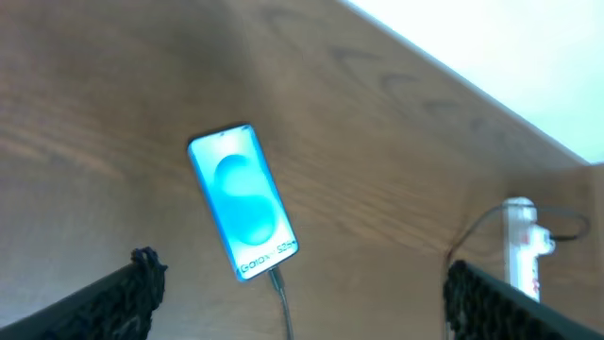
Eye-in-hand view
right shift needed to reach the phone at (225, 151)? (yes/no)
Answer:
No
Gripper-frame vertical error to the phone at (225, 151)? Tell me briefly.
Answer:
You'd move 5.4cm down.
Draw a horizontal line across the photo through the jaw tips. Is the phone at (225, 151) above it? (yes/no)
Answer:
Yes.
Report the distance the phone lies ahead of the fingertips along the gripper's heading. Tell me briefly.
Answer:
Close to 23.1cm.
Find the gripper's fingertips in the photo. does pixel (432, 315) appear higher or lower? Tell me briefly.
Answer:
In the photo, pixel (432, 315) appears lower than the gripper's fingertips.
